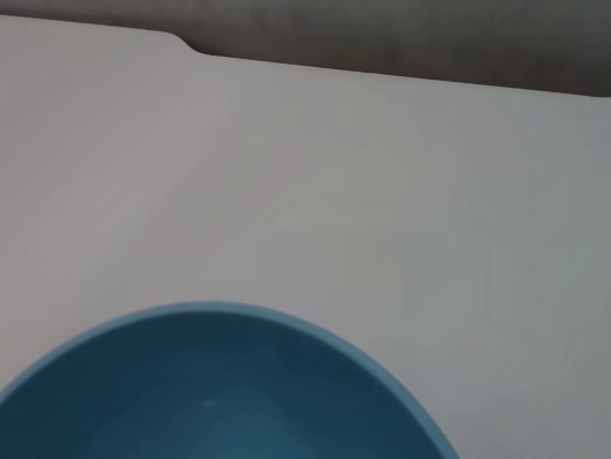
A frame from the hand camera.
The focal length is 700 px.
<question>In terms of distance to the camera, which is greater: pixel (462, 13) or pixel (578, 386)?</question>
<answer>pixel (462, 13)</answer>
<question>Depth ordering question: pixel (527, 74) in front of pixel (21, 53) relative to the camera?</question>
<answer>yes</answer>
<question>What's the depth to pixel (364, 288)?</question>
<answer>37.8 centimeters</answer>
